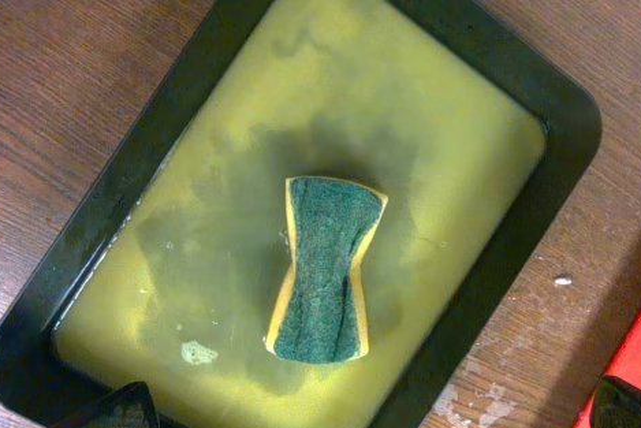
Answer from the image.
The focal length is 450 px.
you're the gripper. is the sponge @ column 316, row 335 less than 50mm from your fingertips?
no

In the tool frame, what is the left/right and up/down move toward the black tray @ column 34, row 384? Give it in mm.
left 159mm, down 75mm

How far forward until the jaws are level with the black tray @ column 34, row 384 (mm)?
roughly 84mm

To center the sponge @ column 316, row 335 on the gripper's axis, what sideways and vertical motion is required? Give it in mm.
left 29mm, down 62mm

